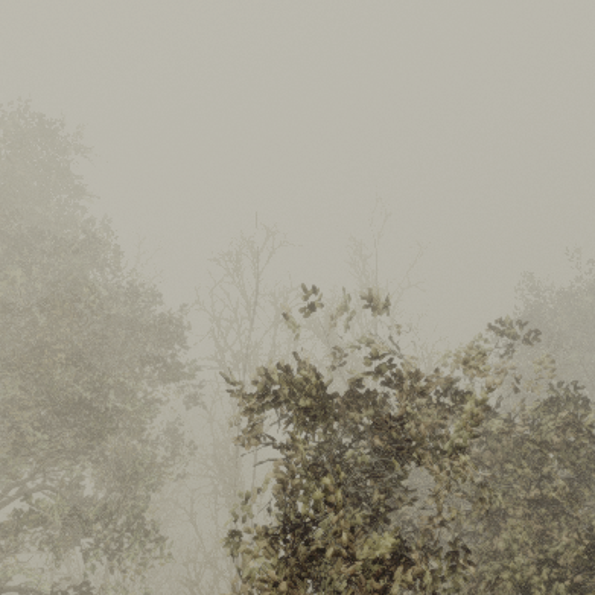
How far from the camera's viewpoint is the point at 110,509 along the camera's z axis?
10.7m

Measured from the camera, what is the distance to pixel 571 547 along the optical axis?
7012 millimetres

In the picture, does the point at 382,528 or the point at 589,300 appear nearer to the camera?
the point at 382,528

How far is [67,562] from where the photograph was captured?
16.1m

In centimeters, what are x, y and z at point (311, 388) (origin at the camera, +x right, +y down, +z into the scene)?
(17, 95, 497)

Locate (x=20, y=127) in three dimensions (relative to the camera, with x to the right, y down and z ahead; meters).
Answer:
(-9.07, -5.62, 17.43)

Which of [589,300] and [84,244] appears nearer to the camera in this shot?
[84,244]

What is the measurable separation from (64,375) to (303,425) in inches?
303

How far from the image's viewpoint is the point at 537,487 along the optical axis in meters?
7.75

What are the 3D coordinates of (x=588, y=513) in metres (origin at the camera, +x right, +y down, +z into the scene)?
(5.13, 3.81, 7.97)

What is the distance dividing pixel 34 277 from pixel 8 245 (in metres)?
1.35

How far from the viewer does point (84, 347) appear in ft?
40.0

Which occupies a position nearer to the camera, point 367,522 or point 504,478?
point 367,522

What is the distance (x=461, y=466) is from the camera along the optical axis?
4898mm

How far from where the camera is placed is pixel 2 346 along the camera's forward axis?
12.6 m

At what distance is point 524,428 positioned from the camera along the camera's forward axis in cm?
767

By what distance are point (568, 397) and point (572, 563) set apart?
259 cm

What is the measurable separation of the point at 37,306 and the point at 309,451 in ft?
27.5

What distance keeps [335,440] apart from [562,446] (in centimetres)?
418

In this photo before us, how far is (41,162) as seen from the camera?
16840mm

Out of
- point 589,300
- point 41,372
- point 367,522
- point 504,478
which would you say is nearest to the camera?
point 367,522

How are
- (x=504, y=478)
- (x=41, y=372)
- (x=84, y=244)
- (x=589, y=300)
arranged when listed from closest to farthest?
(x=504, y=478) → (x=41, y=372) → (x=84, y=244) → (x=589, y=300)

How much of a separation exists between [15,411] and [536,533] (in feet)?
32.7
